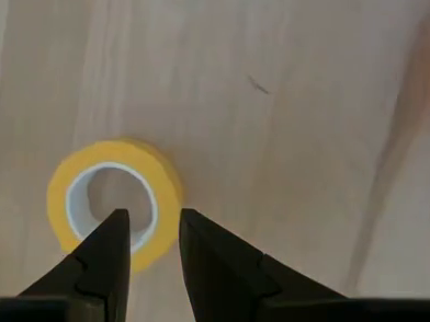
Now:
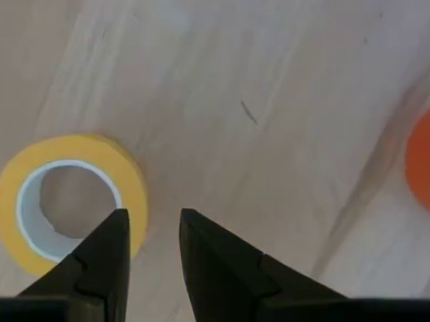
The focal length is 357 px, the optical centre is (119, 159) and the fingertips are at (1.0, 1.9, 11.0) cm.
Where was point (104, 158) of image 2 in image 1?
[133, 157]
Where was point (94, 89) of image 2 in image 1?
[114, 99]
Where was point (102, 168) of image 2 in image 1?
[132, 166]
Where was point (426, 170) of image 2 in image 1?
out of view
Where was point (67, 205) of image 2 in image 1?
[110, 203]
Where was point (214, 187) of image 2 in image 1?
[242, 167]
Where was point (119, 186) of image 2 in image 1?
[147, 179]
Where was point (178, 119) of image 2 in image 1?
[193, 110]
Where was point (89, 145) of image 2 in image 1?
[118, 147]
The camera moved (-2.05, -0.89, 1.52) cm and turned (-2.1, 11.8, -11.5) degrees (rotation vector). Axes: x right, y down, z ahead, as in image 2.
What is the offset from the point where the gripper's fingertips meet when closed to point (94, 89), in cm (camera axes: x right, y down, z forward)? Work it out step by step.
Match in image 1: (114, 99)
Lens distortion: small
Corrected for the turn = (114, 99) rotated by (2.1, -11.8, 11.5) degrees = (53, 77)
Parallax in x = 53 - 94 = -41 px
Pixels from centre = 53 - 119 = -66 px
Depth = (focal length * move right - pixels from centre * move ahead) / parallax = (357 * (-2.05) - (-66) * 1.52) / (-41) = (-731.85 - (-100.32)) / (-41) = -631.53 / (-41) = 15.4 cm
Right of the camera = (x - centre x) * depth / focal length = (94 - 119) * 15.4 / 357 = -1.1 cm
Down from the camera = (y - centre y) * depth / focal length = (89 - 159) * 15.4 / 357 = -3.0 cm
From the fingertips = (right, down, depth) - fingertips = (-1.1, -3.0, 15.4) - (1.0, 1.9, 11.0) = (-2.1, -4.9, 4.4) cm
Between the fingers? no
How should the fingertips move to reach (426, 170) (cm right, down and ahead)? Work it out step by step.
Match in image 1: out of view, so can't triangulate
Depth by eye ≈ 13.8 cm
Right of the camera ≈ 12.1 cm
Down from the camera ≈ 0.4 cm
From the fingertips = (right, down, depth) - fingertips = (12.1, 0.4, 13.8) - (1.0, 1.9, 11.0) = (11.1, -1.5, 2.8) cm
Between the fingers? no
